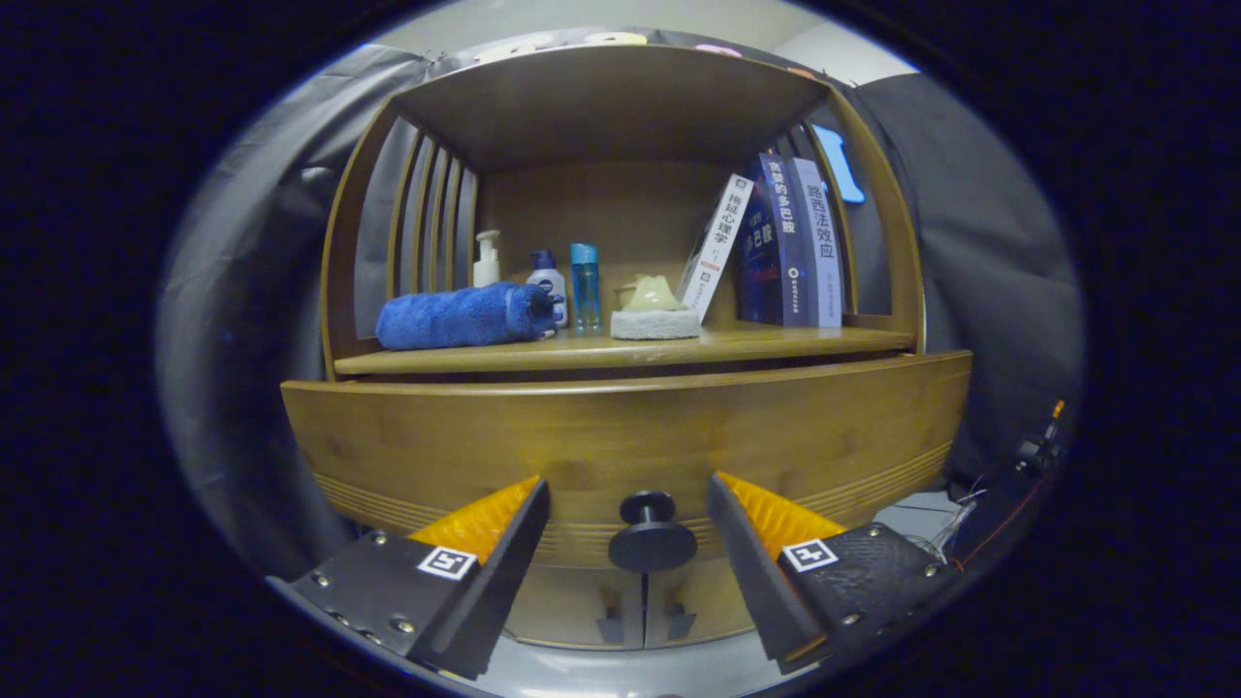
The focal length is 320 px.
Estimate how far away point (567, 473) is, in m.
0.149
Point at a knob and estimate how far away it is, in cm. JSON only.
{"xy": [650, 532], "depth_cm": 11.9}
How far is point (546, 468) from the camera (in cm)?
14.9
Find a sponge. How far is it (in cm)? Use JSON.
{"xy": [655, 323], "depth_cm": 23.0}
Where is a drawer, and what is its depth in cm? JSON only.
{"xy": [620, 437], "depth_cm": 14.8}
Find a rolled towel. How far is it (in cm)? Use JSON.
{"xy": [455, 316], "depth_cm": 24.1}
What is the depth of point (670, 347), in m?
0.197
